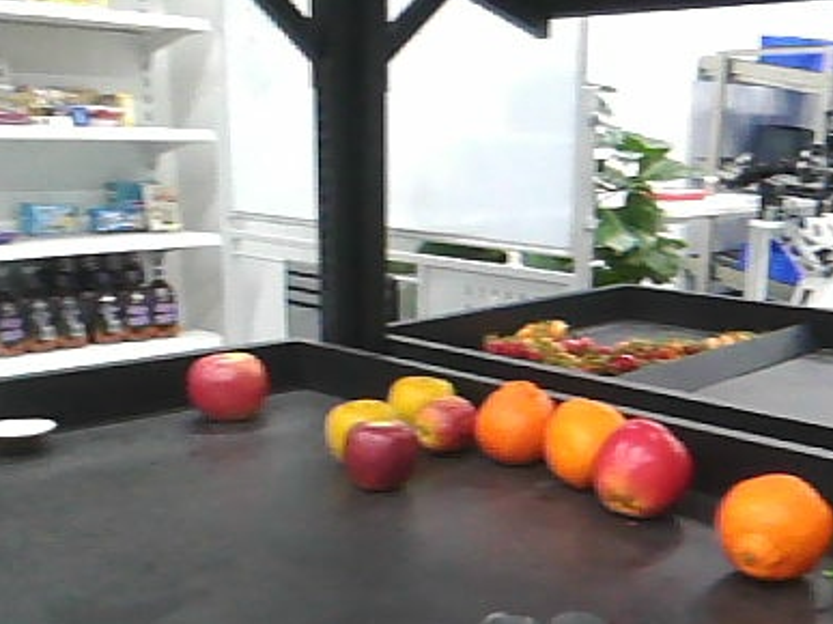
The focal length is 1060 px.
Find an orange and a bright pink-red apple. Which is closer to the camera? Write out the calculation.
Orange: at (773, 521), depth ≈ 87.2 cm
Bright pink-red apple: at (644, 468), depth ≈ 101.4 cm
Depths: 87.2 < 101.4
Answer: orange
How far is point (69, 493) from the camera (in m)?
1.066
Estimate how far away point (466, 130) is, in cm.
220.0
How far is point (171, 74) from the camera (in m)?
3.303
